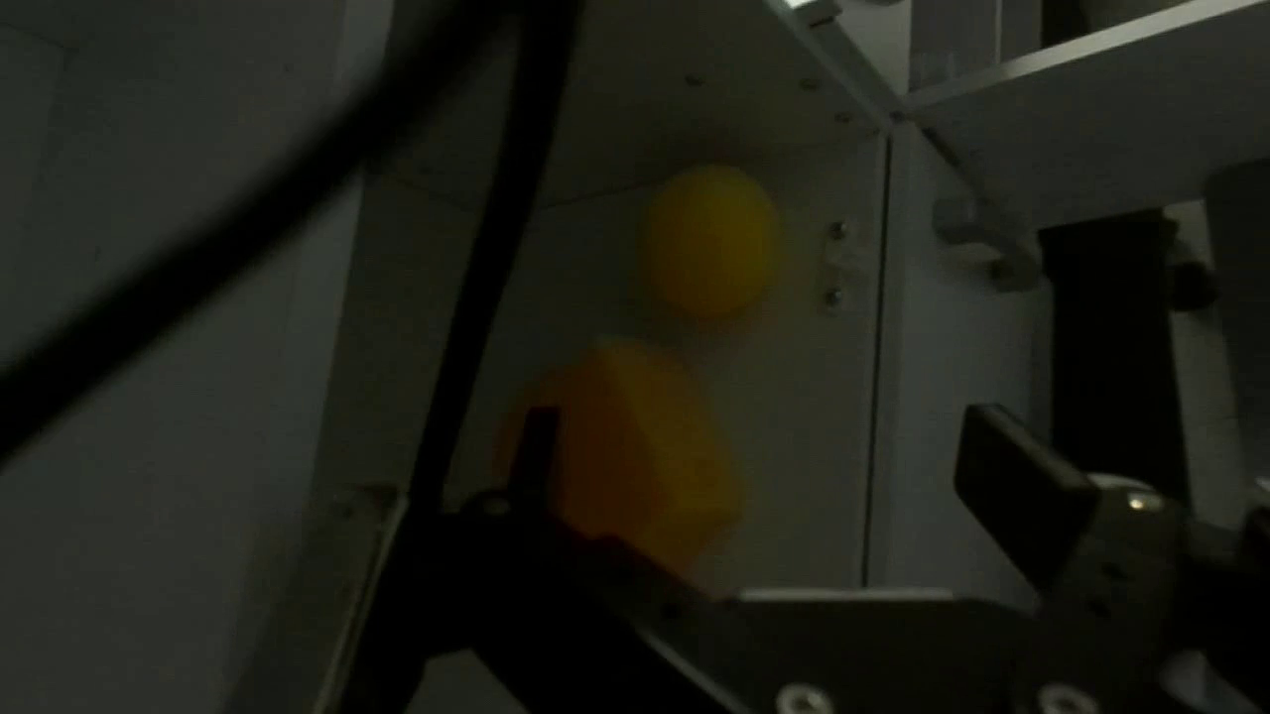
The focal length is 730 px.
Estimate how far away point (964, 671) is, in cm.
8.3
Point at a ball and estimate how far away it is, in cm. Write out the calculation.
Position in the image: (713, 242)
Opposite edges: (710, 165), (710, 321)
Apparent span = 321 − 165 = 156 px
Real span ≈ 7.3 cm
Depth = focal length × real span / apparent span = 730 × 7.3 / 156 = 34.2 cm
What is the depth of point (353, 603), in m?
0.091
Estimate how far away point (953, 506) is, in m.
0.346
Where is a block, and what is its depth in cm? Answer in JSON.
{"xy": [685, 466], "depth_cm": 31.9}
